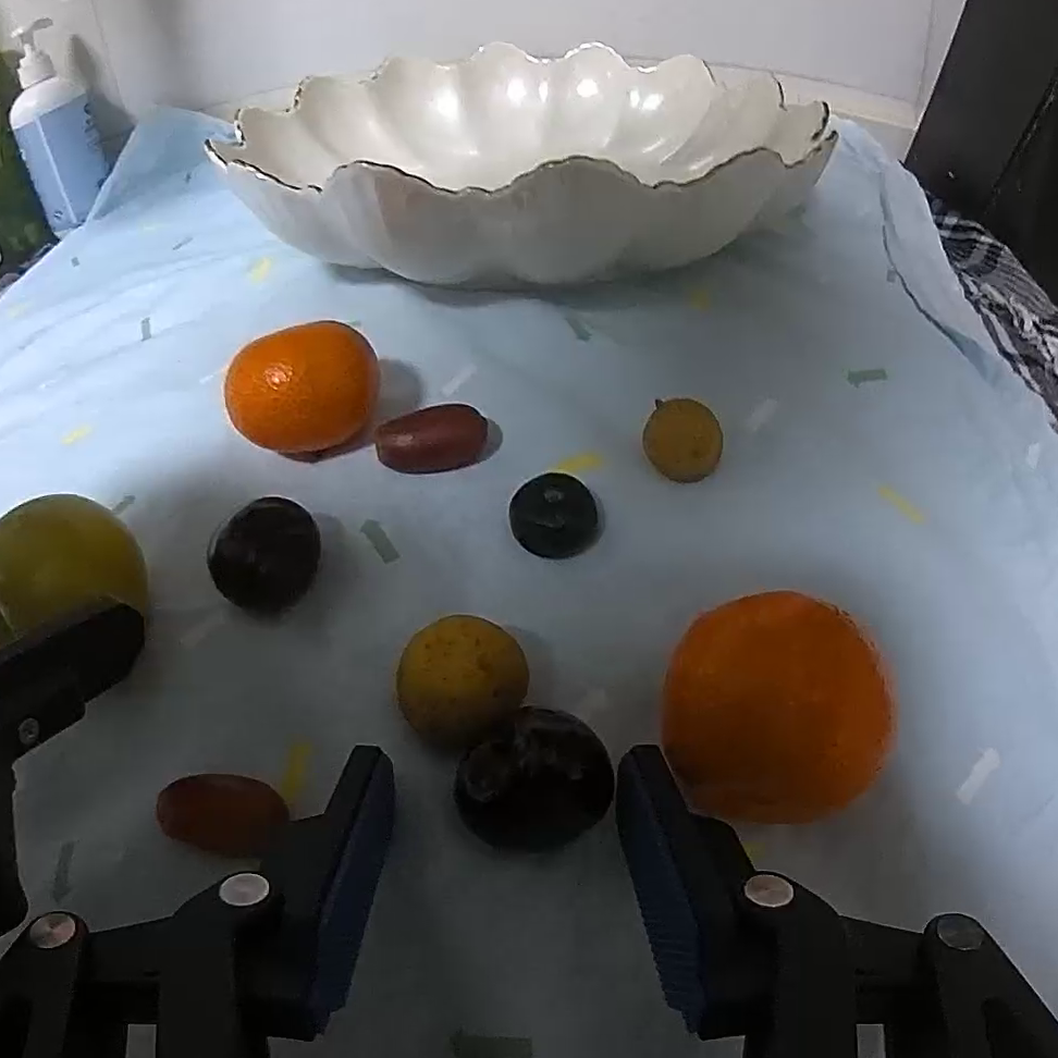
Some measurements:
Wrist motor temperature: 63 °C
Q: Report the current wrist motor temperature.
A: 63 °C
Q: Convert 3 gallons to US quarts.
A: 12 US quarts
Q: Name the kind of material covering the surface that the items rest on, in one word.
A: Cloth
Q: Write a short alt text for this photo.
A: A robot gripper reaches toward assorted fruit scattered on a pale blue cloth in front of a scalloped white bowl.
Q: i need the depth for the red grape at pixel (221, 810)
Answer in m.
A: 0.119
Q: Depth to the dark plum at pixel (534, 775), please. Answer in m.
A: 0.109
Q: Find the true width of the dark plum at pixel (534, 775). Answer in m.
A: 0.028
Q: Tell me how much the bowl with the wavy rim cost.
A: I can't tell what the bowl cost from a photo.
